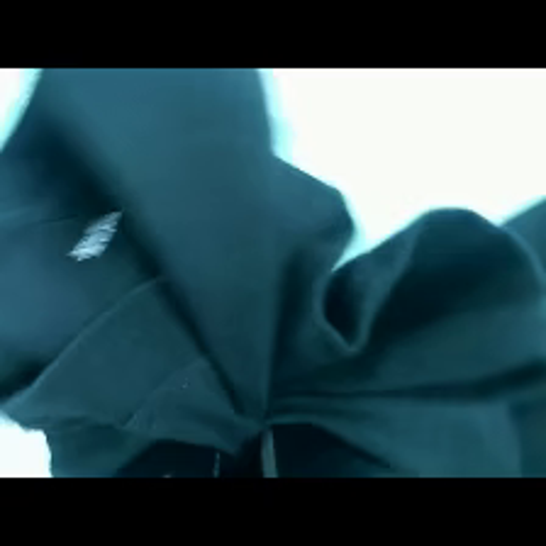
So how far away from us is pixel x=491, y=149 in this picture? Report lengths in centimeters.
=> 31.9cm
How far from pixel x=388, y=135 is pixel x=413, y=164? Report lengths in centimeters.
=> 2.5cm
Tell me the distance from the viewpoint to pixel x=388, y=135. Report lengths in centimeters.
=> 34.5cm
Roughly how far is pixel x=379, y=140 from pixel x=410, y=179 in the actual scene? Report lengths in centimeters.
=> 3.3cm
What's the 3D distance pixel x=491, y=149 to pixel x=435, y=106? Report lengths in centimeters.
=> 4.3cm
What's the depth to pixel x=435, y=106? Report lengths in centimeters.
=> 33.4cm
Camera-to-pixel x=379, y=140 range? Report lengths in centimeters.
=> 34.8cm
